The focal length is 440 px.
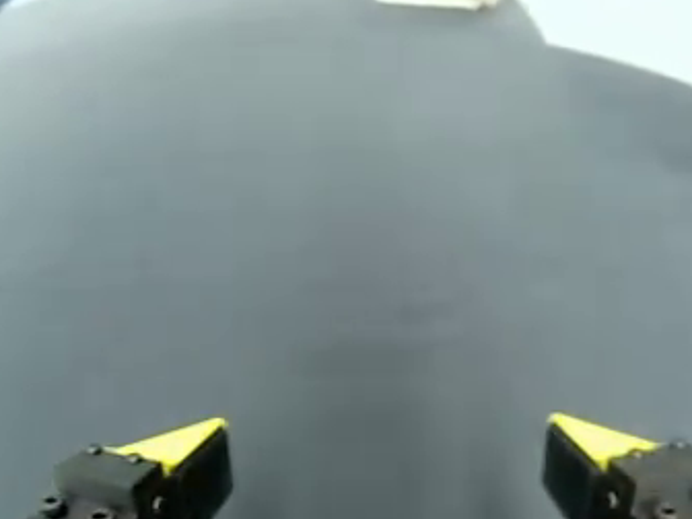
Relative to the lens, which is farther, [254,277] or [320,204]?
[320,204]

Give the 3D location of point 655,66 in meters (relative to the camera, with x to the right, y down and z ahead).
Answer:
(0.413, -0.266, 0.442)

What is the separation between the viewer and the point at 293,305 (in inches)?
9.05

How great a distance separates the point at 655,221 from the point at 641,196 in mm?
26

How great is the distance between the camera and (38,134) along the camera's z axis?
0.318 meters

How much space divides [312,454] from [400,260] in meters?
0.118

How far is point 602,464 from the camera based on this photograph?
76mm

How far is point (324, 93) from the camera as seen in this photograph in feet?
1.131

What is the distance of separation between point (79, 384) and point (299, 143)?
0.705ft

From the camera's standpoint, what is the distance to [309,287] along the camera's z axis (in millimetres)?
237

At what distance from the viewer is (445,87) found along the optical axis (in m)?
0.360

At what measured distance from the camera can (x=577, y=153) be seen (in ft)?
1.048

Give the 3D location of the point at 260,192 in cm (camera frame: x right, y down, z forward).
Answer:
(-5.5, -4.3, 27.6)

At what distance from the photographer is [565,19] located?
1.381 ft

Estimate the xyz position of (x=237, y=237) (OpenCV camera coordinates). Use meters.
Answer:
(-0.064, -0.013, 0.255)

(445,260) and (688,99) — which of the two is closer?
(445,260)

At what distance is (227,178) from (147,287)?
93 mm

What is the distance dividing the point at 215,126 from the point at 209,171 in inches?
2.03

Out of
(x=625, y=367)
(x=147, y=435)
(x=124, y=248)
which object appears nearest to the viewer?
(x=147, y=435)

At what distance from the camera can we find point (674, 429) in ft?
0.605

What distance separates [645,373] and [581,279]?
7.3 centimetres

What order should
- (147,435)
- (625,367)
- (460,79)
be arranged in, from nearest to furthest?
(147,435) → (625,367) → (460,79)

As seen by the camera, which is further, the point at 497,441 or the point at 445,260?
the point at 445,260
